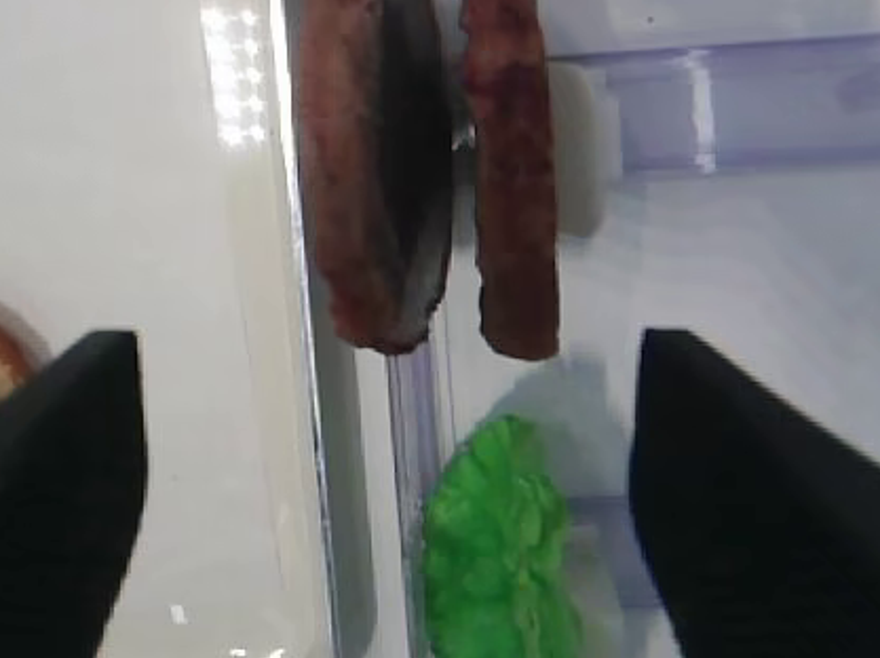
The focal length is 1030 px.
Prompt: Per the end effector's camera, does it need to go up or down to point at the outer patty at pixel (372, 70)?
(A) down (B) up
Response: B

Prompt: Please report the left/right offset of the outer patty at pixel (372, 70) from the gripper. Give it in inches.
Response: left by 0.1 inches

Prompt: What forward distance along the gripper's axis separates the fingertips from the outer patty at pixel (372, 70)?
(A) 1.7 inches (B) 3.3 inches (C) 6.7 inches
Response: B

